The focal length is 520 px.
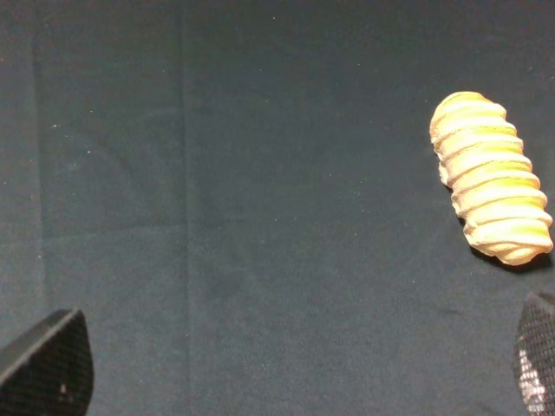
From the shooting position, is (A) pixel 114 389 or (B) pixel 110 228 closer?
(A) pixel 114 389

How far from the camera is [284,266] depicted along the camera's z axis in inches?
14.66

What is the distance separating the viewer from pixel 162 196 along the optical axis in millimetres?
395

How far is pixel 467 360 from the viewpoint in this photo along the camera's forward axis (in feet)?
1.14

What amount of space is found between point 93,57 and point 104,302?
0.23m

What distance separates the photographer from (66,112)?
42.9 centimetres

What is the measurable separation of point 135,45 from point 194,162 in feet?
0.46

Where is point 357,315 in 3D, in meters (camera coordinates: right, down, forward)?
(0.051, 0.071, 0.357)

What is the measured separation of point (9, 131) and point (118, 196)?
10.8cm

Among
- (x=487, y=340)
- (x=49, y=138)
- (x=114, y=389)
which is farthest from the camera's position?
(x=49, y=138)

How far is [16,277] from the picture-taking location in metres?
0.36

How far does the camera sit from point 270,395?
0.33 metres

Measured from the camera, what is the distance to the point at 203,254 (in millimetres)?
373

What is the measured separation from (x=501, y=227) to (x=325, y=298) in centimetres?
13.0

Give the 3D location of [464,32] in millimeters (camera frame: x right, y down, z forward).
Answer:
(174, -171, 507)

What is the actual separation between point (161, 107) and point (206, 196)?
95mm

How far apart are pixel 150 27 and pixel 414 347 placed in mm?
358

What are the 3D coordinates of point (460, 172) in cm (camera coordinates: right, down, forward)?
(13.1, -2.9, 38.8)

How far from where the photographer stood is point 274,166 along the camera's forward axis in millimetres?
415

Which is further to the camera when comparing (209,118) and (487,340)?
(209,118)

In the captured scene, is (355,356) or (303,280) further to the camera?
(303,280)

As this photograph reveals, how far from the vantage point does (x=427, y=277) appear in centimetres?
37.5

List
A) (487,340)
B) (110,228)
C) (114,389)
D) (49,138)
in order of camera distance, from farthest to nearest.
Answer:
(49,138) → (110,228) → (487,340) → (114,389)
